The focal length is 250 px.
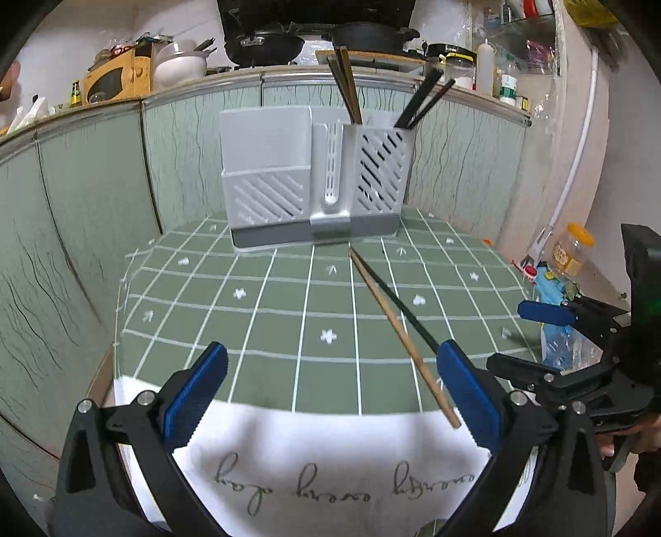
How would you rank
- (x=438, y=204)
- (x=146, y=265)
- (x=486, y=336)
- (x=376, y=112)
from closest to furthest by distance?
(x=486, y=336) → (x=146, y=265) → (x=376, y=112) → (x=438, y=204)

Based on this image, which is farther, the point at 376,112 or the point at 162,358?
the point at 376,112

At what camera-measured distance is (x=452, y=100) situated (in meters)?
0.555

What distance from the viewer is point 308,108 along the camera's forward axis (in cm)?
23.9

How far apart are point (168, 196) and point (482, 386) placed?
983 mm

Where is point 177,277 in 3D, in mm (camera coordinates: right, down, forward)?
(-186, 4, 267)

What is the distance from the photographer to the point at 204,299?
0.245m

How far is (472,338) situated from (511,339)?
0.053 meters

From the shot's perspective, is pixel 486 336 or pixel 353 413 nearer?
pixel 353 413

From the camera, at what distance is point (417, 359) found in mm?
199

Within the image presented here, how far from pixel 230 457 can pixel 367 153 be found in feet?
1.072

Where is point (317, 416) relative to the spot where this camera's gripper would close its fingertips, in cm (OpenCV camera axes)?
(-0.9, 6.5, 2.9)

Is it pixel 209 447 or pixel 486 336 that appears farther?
pixel 486 336

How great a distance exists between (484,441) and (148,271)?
14.33 inches

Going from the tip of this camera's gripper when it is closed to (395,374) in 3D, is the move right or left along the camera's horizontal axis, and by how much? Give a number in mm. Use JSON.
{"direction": "right", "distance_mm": 53}

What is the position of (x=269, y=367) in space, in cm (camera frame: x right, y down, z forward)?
(-4.9, 7.4, 19.0)

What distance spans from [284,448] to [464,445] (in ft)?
0.425

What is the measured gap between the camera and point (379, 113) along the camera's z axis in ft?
1.048

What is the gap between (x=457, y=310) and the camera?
25.1 cm

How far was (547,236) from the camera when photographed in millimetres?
596

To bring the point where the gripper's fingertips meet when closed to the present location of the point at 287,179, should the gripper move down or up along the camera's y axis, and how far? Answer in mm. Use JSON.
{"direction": "up", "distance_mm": 143}

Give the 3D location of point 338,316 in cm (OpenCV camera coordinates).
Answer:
(0.8, 3.9, 23.9)

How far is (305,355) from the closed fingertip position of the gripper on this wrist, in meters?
0.081

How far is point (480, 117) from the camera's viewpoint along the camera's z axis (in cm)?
57.4

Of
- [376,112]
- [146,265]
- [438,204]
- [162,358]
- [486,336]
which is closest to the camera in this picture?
[162,358]

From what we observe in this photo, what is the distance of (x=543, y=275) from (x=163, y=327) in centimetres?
100.4

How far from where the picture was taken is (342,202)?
1.039 feet
